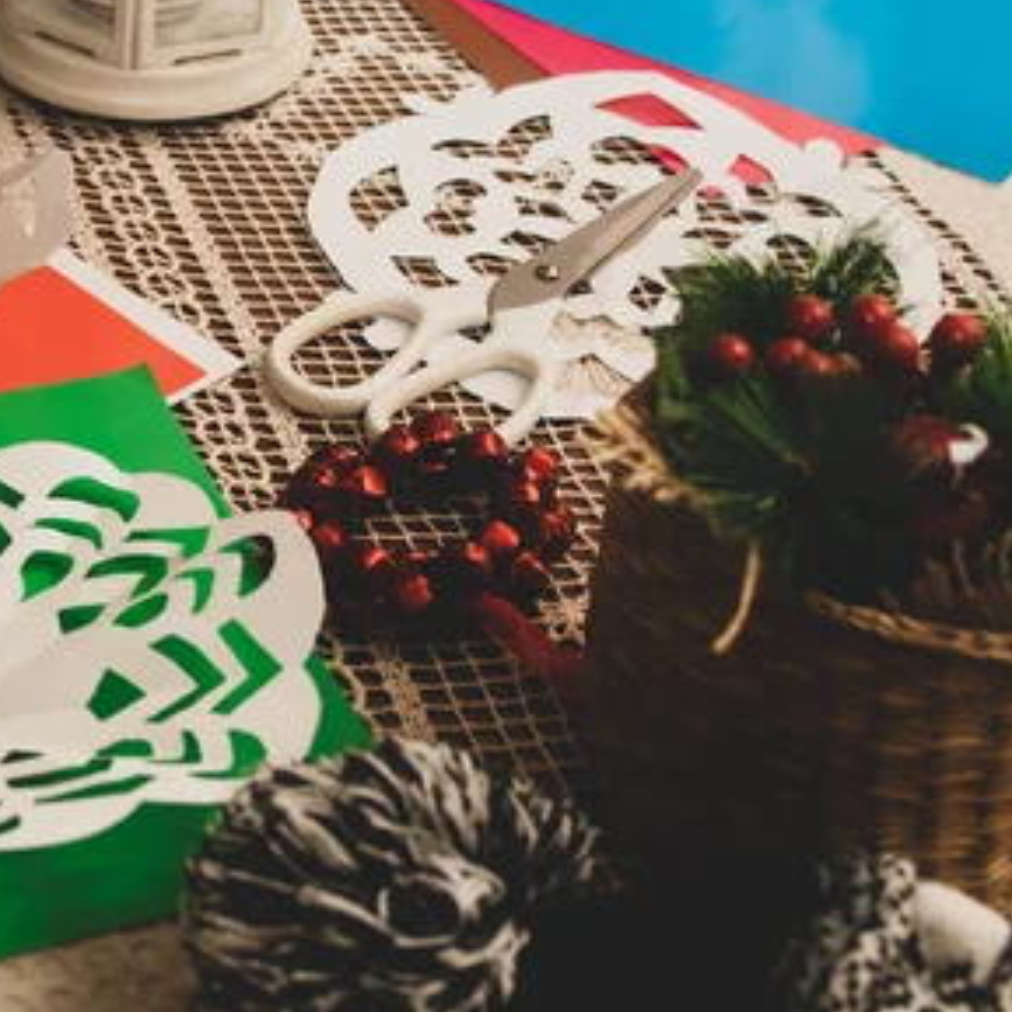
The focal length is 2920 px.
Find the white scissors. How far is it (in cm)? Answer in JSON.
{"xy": [470, 309], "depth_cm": 86.8}
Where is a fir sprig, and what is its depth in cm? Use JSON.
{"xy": [852, 428], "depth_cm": 63.1}
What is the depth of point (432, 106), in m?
0.99
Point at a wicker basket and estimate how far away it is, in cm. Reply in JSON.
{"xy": [845, 695], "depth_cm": 64.1}
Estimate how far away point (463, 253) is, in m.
0.90
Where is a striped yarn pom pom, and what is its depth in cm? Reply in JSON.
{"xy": [372, 929], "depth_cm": 59.9}
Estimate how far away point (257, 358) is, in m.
0.86
